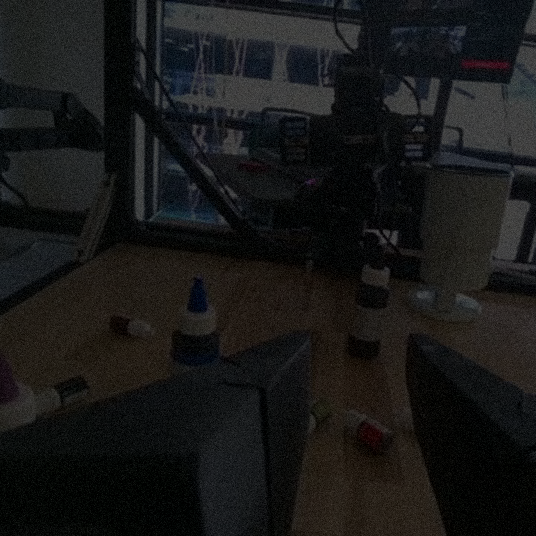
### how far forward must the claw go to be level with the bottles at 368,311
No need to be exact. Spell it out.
Thirty-five centimetres

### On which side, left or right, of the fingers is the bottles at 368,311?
Right

